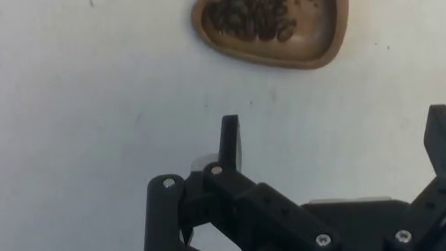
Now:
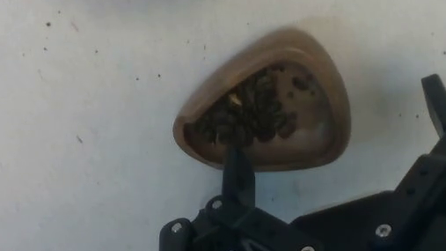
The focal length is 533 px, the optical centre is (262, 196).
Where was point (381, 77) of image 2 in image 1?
[371, 5]
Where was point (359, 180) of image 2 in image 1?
[327, 97]
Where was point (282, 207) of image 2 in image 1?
[258, 113]
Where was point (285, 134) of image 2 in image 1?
[283, 38]
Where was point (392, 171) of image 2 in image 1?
[356, 94]
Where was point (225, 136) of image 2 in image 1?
[234, 27]
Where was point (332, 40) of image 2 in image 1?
out of view
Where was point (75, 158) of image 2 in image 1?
[79, 21]
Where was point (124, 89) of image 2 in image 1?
out of view
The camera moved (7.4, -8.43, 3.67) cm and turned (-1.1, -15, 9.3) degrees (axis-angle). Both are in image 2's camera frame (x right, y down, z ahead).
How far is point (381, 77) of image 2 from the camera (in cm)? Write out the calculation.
Same point in image 1: (371, 5)
Lens distortion: small
Corrected for the turn = (371, 5) rotated by (1.1, 15, -9.3) degrees = (491, -52)
Disparity in y = -52 - 77 = -129 px
Pixels from centre = -52 - 196 = -248 px
Depth = (focal length * move down - pixels from centre * move ahead) / disparity = (533 * (-8.43) - (-248) * 3.67) / (-129) = (-4493.19 - (-910.16)) / (-129) = -3583.03 / (-129) = 27.8 cm
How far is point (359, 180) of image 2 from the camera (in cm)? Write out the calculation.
Same point in image 1: (327, 97)
Lens distortion: small
Corrected for the turn = (327, 97) rotated by (1.1, 15, -9.3) degrees = (457, 58)
Disparity in y = 58 - 180 = -122 px
Pixels from centre = 58 - 196 = -138 px
Depth = (focal length * move down - pixels from centre * move ahead) / disparity = (533 * (-8.43) - (-138) * 3.67) / (-122) = (-4493.19 - (-506.46)) / (-122) = -3986.73 / (-122) = 32.7 cm
